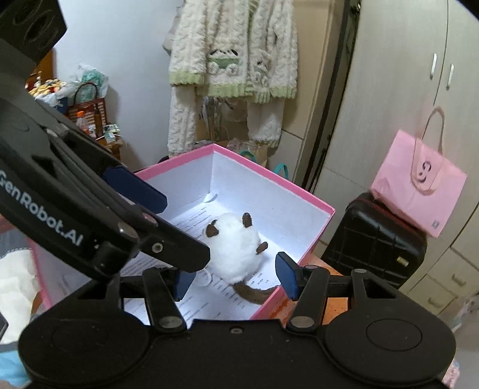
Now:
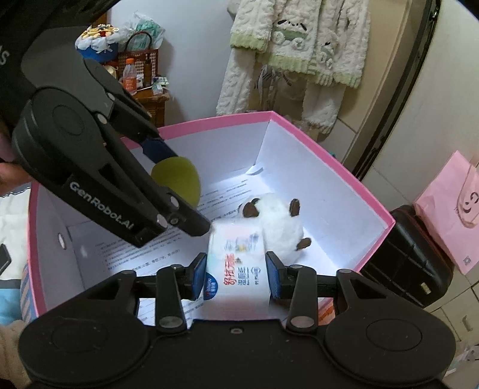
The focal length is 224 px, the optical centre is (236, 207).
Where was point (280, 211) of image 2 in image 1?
[235, 225]
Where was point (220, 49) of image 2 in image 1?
[162, 87]
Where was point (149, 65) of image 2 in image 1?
[98, 114]
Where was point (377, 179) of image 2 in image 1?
[331, 176]
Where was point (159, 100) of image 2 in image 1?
[113, 148]
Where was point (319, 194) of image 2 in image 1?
[268, 205]
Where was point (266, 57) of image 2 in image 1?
[205, 89]
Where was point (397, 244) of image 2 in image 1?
[362, 230]
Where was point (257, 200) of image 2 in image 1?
[215, 220]
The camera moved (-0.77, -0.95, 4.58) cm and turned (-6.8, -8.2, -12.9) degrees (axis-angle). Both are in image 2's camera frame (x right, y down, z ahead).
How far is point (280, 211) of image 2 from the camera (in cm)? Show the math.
Match in image 1: (235, 225)
Lens distortion: small
Corrected for the turn = (235, 225) rotated by (6.8, 8.2, 12.9) degrees = (266, 202)
Parallax in x = 266 - 280 = -14 px
Pixels from centre = 266 - 236 = 30 px
Depth = (focal length * move right - pixels from centre * move ahead) / parallax = (224 * (-0.77) - 30 * 4.58) / (-14) = (-172.48 - 137.4) / (-14) = -309.88 / (-14) = 22.1 cm
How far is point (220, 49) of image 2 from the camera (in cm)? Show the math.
Match in image 1: (162, 87)
Lens distortion: too large to triangulate
Depth ≈ 109.6 cm
